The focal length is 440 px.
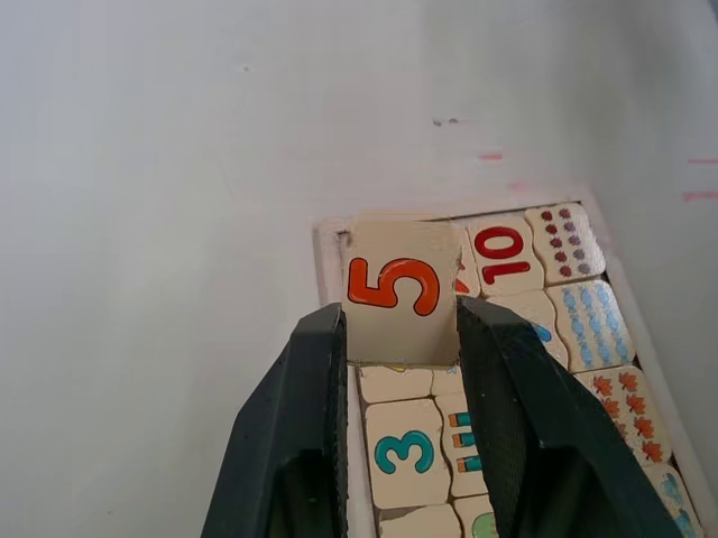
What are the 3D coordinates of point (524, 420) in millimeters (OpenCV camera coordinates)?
(24, 22, 63)

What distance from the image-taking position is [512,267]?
18.9 centimetres

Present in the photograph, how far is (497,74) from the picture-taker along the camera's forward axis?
0.23 m

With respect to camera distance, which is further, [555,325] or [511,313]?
[555,325]

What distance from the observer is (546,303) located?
18.2 cm

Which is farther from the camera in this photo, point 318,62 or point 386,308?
point 318,62

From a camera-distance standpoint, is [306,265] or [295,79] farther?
[295,79]

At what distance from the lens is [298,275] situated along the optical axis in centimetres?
19.2

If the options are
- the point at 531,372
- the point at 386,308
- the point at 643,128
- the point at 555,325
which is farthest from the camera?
the point at 643,128

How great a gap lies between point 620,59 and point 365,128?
14.5 cm

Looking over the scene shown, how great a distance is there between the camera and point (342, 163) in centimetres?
21.4

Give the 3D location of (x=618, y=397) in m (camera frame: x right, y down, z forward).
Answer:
(0.100, 0.050, 0.168)

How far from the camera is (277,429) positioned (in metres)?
0.06

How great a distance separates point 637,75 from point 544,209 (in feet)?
0.34

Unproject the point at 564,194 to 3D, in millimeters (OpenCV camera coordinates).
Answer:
(97, -35, 206)

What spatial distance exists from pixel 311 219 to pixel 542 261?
104mm

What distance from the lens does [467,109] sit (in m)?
0.23

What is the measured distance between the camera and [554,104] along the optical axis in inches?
8.87

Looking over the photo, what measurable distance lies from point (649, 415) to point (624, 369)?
18mm

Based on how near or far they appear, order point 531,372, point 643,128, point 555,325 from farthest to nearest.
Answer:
point 643,128 > point 555,325 > point 531,372

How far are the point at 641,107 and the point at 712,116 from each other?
0.04 meters

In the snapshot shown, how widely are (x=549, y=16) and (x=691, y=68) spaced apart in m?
0.08

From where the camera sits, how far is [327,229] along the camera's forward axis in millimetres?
200
